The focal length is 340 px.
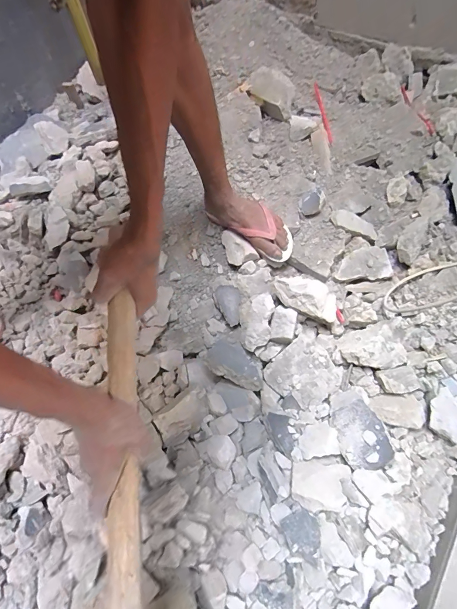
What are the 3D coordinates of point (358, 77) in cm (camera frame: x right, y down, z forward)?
(41.0, -71.9, 108.4)

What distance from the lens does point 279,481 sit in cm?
64.7

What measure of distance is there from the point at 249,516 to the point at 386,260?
0.63 m

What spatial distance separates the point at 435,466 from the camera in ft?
2.16

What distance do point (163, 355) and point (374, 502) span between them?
49.8 cm

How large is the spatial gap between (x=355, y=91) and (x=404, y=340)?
2.632 ft

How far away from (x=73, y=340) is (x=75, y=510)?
34.7cm

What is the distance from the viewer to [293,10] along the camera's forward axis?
1.12 metres

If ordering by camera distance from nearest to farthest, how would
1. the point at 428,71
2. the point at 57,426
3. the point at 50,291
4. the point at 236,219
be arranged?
the point at 57,426 < the point at 236,219 < the point at 50,291 < the point at 428,71

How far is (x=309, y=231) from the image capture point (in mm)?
856

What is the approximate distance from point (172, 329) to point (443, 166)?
81.7cm

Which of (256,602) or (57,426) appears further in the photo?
(57,426)

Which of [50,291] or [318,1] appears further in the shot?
[318,1]

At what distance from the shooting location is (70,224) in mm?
910

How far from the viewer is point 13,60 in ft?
3.42

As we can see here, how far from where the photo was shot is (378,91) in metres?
1.01

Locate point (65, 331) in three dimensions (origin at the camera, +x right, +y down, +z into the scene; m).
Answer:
(-0.377, 0.063, 0.795)

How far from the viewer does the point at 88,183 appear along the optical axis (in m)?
0.92

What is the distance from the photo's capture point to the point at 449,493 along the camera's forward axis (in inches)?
24.91

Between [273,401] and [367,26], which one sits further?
[367,26]

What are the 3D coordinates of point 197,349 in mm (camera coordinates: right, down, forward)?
(-72, 105, 802)

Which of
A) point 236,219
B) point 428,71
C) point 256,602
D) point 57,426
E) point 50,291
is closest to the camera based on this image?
point 256,602

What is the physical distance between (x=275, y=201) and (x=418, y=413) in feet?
1.89
